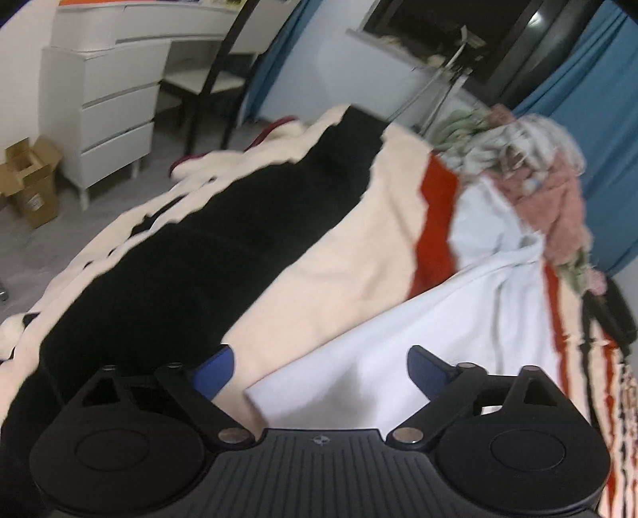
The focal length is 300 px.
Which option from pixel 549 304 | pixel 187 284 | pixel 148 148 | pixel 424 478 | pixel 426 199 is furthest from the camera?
pixel 148 148

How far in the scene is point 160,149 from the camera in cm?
120.9

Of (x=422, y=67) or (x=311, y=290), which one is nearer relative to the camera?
(x=311, y=290)

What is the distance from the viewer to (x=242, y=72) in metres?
1.403

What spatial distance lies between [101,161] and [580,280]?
2160 millimetres

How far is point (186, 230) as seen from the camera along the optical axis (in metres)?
0.198

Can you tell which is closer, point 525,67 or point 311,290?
point 311,290

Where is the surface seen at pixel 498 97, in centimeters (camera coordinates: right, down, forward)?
(103.9, -107.8, 131.1)

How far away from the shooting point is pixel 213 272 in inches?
7.38

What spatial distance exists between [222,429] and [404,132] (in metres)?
0.691

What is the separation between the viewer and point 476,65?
1246mm

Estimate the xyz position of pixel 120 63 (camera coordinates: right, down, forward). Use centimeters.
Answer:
(-61.0, -64.3, 55.1)

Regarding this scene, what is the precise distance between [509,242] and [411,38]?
150.3cm

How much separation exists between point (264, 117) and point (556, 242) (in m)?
1.802

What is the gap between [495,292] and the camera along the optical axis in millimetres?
394

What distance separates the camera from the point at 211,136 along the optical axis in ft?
4.750

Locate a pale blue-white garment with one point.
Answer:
[451,319]

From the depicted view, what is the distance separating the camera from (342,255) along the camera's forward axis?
28.1 centimetres
